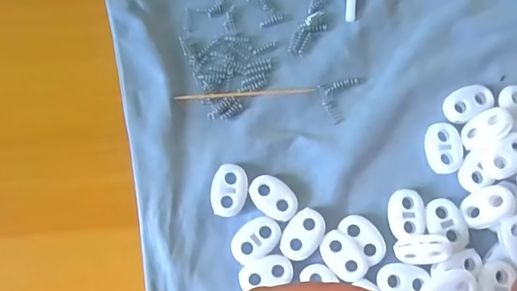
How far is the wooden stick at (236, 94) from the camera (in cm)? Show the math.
Opposite edges: (173, 98), (317, 89)
True size ≈ 6.5 cm
Apparent size = √((317 - 173)² + (98 - 89)²) = 144 px
Focal length ≈ 480 px
Distance = focal length × true size / apparent size = 480 × 6.5 / 144 = 21.7 cm
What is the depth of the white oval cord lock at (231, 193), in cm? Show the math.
Opposite edges: (229, 163), (229, 217)
True size ≈ 2.3 cm
Apparent size = 217 - 163 = 54 px
Distance = focal length × true size / apparent size = 480 × 2.3 / 54 = 20.4 cm
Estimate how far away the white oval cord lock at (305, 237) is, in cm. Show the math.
Opposite edges: (317, 211), (287, 257)
True size ≈ 2.3 cm
Apparent size = √((317 - 287)² + (257 - 211)²) = 55 px
Distance = focal length × true size / apparent size = 480 × 2.3 / 55 = 20.1 cm
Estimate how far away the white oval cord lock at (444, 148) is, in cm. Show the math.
Opposite edges: (443, 122), (443, 174)
True size ≈ 2.3 cm
Apparent size = 174 - 122 = 52 px
Distance = focal length × true size / apparent size = 480 × 2.3 / 52 = 21.2 cm
